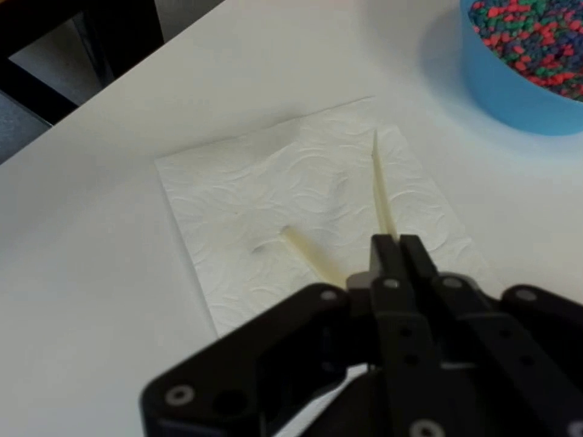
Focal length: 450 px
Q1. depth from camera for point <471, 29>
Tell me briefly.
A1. I'd estimate 307 millimetres.

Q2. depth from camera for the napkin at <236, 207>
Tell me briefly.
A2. I'd estimate 301 millimetres.

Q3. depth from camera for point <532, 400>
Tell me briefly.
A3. I'd estimate 74 millimetres.

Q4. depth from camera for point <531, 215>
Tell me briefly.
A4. I'd estimate 313 millimetres.

